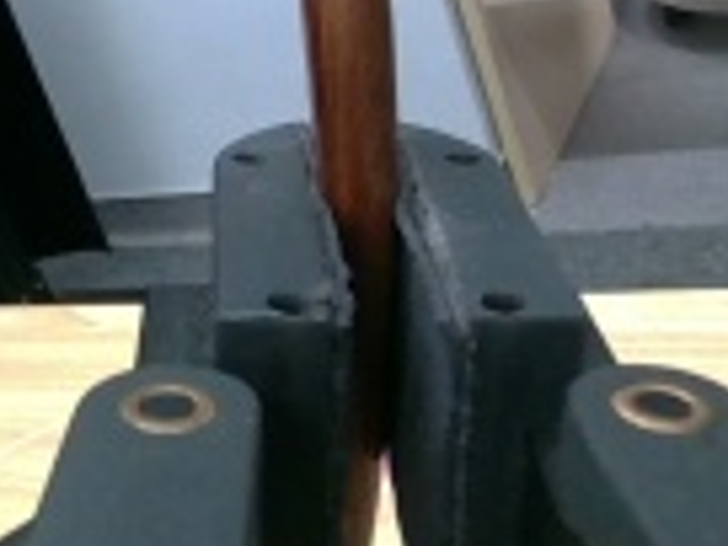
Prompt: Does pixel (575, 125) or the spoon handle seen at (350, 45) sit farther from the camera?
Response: Farther: pixel (575, 125)

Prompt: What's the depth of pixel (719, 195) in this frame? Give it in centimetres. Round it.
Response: The depth is 159 cm.

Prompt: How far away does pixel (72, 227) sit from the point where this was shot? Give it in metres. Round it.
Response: Maybe 1.76 m.

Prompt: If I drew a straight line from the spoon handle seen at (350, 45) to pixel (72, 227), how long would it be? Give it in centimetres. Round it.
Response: Just about 173 cm.

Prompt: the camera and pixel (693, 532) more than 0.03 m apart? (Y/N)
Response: Y

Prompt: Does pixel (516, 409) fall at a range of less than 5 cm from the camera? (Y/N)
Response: N

